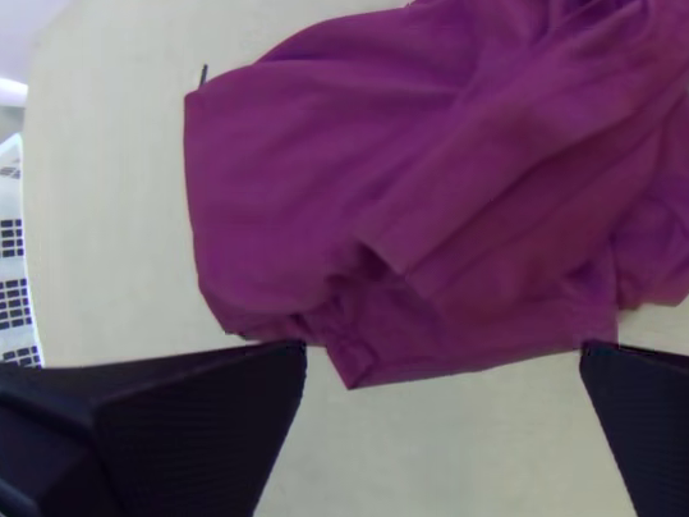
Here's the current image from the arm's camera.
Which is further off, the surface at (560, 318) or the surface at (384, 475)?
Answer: surface at (384, 475)
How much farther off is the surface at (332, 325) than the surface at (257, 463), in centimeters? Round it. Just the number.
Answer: 16
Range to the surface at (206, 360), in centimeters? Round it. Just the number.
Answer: 8
